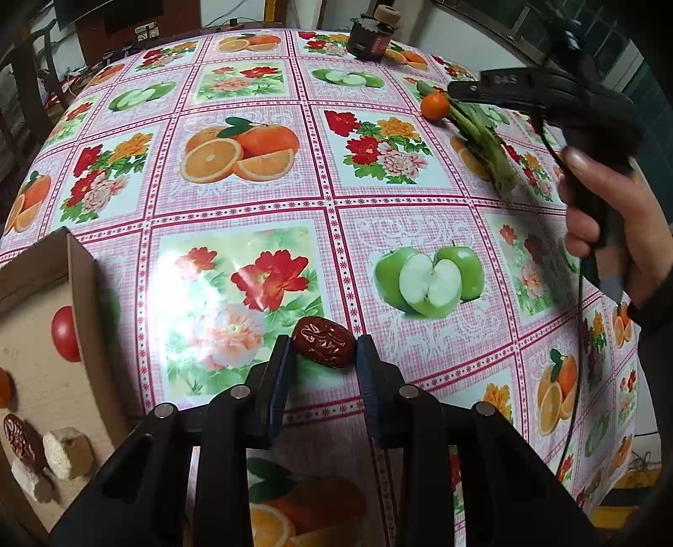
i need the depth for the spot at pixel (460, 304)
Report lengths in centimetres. 15.5 centimetres
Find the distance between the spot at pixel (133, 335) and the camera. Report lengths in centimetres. 11.6 centimetres
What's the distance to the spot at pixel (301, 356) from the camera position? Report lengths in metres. 0.131 metres
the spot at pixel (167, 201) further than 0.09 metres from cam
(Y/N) Y
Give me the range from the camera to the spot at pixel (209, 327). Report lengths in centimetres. 12.8 centimetres
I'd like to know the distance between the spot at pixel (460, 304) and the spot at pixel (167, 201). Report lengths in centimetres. 20.9 centimetres
